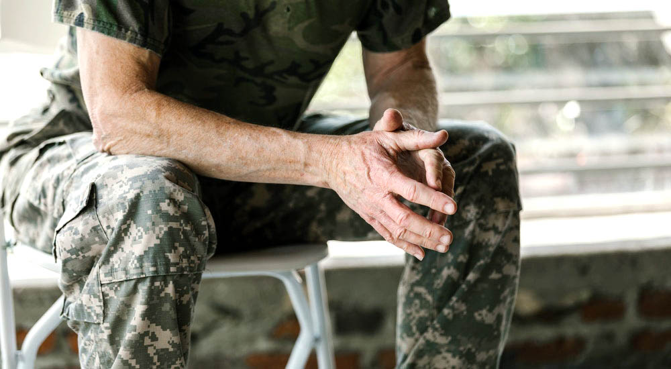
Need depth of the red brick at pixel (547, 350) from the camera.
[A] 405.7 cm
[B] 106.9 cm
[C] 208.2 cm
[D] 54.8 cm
C
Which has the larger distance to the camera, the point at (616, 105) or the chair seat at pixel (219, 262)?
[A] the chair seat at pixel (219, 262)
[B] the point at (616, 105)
B
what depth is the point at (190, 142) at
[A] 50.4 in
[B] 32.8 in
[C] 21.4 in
A
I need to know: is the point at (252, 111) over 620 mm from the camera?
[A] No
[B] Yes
B
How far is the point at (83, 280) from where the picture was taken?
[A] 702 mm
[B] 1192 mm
B
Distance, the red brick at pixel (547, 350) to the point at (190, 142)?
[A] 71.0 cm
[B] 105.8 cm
B
